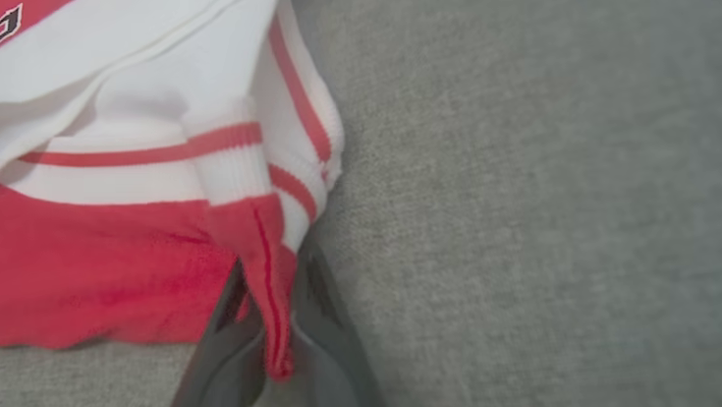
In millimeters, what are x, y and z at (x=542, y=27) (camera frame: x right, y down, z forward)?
(36, -35, 102)

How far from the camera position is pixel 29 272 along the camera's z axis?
0.113 meters

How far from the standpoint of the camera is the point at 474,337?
8.4cm

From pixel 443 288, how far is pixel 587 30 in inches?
2.22

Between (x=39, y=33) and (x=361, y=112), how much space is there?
97 millimetres

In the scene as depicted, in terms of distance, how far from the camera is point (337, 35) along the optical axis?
4.63 inches

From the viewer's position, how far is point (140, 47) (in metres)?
0.111

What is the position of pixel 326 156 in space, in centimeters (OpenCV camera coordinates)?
(-0.7, -0.9, 9.8)

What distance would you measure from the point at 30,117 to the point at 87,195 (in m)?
0.031

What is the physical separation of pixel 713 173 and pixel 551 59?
3.2cm

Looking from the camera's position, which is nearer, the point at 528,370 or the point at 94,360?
the point at 528,370

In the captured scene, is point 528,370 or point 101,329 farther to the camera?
point 101,329

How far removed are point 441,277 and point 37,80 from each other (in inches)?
4.37

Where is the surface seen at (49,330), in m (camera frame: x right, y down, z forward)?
(-0.074, 0.031, 0.106)

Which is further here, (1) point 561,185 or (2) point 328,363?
(1) point 561,185

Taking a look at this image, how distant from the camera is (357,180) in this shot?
0.328ft

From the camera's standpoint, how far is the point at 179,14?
111mm

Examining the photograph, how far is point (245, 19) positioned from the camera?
105 mm

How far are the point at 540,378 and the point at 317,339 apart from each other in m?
0.034

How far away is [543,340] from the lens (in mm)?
81

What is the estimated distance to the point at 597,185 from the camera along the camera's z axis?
0.087 metres
